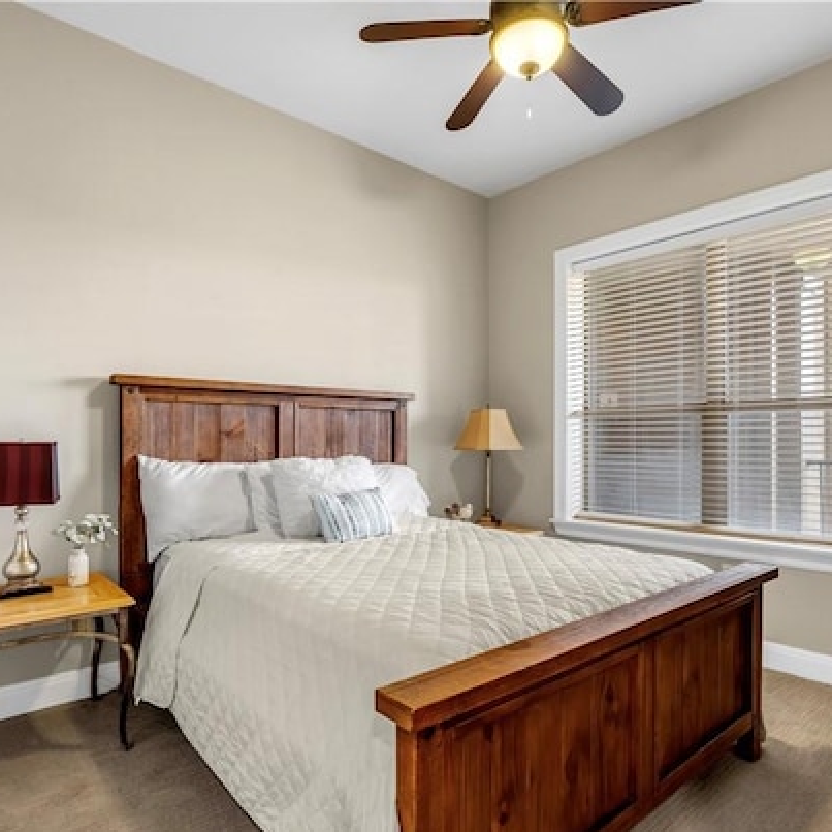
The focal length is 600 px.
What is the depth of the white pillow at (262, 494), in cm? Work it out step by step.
Opposite edges: (256, 462), (266, 533)
Actual size ≈ 34.2 cm
Size in pixels = √((266 − 256)² + (533 − 462)²) = 72 px
Depth = focal length × actual size / size in pixels = 600 × 34.2 / 72 = 285.0 cm
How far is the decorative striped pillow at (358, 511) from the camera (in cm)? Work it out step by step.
Opposite edges: (318, 521), (390, 509)
Actual size ≈ 33.1 cm
Size in pixels = √((390 − 318)² + (521 − 509)²) = 73 px
Depth = focal length × actual size / size in pixels = 600 × 33.1 / 73 = 272.1 cm
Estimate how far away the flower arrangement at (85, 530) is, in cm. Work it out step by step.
Opposite edges: (55, 533), (112, 519)
Actual size ≈ 24.4 cm
Size in pixels = √((112 − 55)² + (533 − 519)²) = 59 px
Depth = focal length × actual size / size in pixels = 600 × 24.4 / 59 = 248.1 cm
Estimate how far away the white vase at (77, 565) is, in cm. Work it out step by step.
Opposite edges: (78, 547), (78, 587)
Actual size ≈ 16.3 cm
Size in pixels = 587 − 547 = 40 px
Depth = focal length × actual size / size in pixels = 600 × 16.3 / 40 = 244.5 cm
